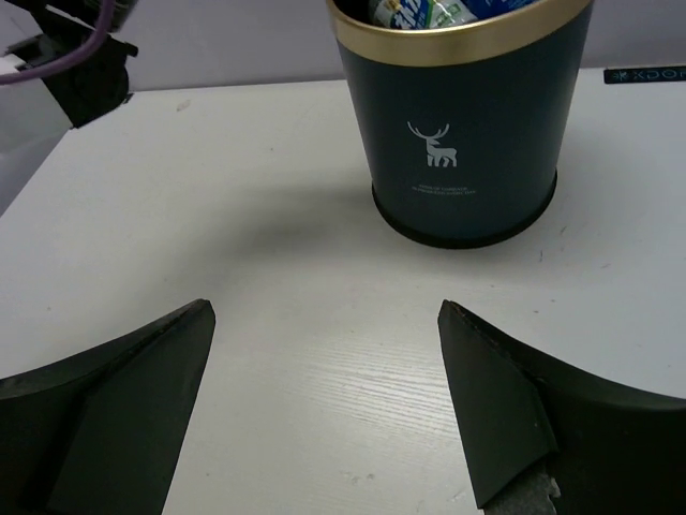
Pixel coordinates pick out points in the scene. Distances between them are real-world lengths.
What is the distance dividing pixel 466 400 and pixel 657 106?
61.4cm

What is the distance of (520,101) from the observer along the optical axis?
337mm

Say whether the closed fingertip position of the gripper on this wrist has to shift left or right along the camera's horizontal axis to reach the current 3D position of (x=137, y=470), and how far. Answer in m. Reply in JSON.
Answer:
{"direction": "left", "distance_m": 0.042}

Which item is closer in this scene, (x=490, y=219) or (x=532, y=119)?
(x=532, y=119)

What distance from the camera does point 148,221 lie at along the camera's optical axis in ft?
2.160

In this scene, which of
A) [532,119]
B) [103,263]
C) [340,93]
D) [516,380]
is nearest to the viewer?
[516,380]

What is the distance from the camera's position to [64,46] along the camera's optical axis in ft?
1.105

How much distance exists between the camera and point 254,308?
1.720ft

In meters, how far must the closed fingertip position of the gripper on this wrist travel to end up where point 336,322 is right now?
0.340

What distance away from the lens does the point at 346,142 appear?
642mm

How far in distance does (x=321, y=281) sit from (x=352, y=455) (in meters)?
0.203

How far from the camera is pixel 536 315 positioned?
43.4 cm

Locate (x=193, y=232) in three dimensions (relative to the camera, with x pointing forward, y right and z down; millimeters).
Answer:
(621, -222, -47)

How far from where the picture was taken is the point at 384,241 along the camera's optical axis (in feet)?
1.736

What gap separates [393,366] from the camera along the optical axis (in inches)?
17.45

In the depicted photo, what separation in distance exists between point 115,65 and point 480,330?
0.398m

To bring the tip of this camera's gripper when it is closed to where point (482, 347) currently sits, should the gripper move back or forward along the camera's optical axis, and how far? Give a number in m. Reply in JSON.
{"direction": "back", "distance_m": 0.044}

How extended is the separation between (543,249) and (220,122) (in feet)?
1.894

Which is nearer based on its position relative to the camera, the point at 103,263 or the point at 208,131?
the point at 103,263

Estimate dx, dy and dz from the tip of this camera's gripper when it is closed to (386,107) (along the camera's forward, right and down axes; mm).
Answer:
(213, 44, -151)

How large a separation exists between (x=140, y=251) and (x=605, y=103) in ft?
2.265

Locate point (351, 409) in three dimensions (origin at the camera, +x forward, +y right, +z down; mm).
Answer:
(430, 8, 149)

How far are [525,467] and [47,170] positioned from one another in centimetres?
97.9

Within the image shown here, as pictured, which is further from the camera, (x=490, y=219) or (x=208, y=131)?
(x=208, y=131)

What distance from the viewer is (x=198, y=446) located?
44.8 centimetres

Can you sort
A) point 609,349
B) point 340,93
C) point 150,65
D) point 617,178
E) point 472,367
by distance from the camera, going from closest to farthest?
point 472,367, point 609,349, point 617,178, point 340,93, point 150,65

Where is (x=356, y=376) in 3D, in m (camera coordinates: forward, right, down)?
(0.447, 0.014, 0.119)
